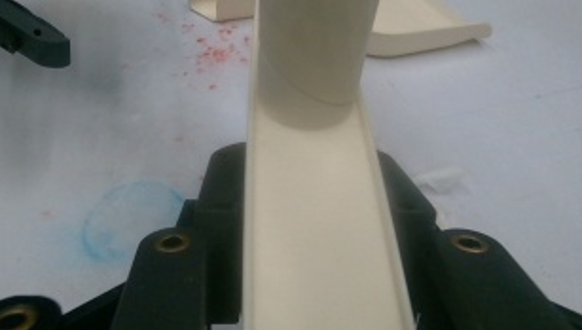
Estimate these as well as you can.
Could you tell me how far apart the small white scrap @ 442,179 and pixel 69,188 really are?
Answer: 17.7 centimetres or so.
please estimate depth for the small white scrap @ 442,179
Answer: Somewhere near 20.6 centimetres.
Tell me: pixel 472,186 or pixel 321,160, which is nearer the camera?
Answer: Pixel 321,160, by the look of it.
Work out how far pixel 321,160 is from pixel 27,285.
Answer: Around 13.4 centimetres.
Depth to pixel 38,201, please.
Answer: About 17.7 centimetres from the camera.
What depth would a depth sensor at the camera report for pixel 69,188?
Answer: Its depth is about 18.3 centimetres.
